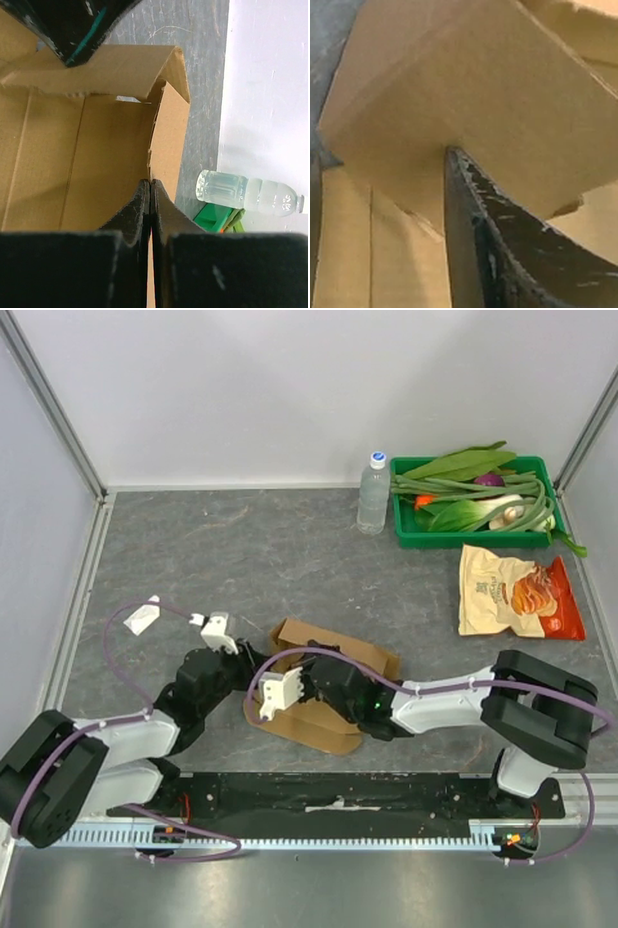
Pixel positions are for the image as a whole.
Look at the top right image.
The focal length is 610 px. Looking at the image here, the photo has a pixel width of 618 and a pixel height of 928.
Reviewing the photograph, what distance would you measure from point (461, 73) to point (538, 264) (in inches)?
2.42

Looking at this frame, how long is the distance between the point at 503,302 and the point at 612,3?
0.079 meters

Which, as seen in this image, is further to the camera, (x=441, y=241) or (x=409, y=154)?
(x=441, y=241)

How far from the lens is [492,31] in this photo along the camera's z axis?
0.408ft

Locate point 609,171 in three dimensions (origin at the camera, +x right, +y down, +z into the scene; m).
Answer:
(0.035, 0.004, 0.153)

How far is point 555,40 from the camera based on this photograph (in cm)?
12.4

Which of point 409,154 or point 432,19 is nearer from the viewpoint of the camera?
point 432,19

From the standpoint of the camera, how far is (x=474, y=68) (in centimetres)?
13.4

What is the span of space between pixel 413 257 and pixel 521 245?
0.108 metres

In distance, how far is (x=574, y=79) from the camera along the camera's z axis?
0.130 metres

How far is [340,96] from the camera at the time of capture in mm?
169

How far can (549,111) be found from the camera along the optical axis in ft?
0.460

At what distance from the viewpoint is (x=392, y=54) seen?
14.5 cm

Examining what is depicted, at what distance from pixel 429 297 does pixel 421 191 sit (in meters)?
0.037

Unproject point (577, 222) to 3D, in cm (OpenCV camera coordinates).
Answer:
(4.1, 2.5, 23.6)

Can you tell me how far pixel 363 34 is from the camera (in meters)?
0.177
